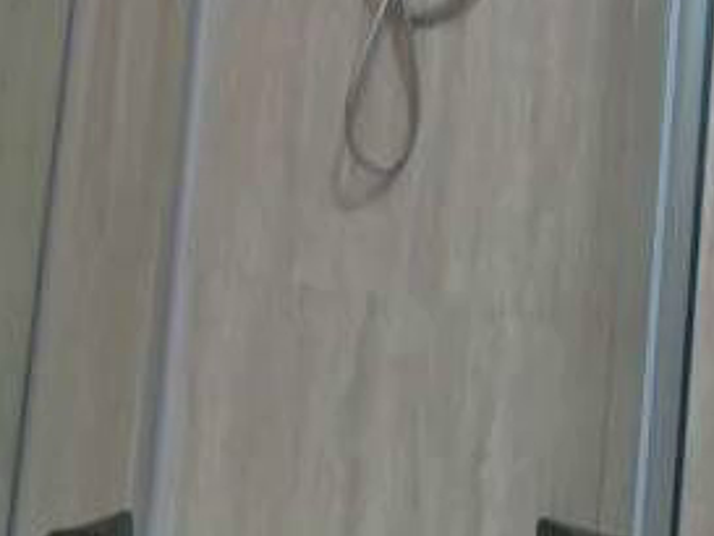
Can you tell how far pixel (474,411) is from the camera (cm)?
About 132.1 centimeters.
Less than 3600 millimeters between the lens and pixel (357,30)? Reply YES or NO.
YES.
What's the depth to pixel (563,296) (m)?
About 1.315 meters.
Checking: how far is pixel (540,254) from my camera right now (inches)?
About 52.4 inches.
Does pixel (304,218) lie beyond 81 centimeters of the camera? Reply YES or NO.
YES.
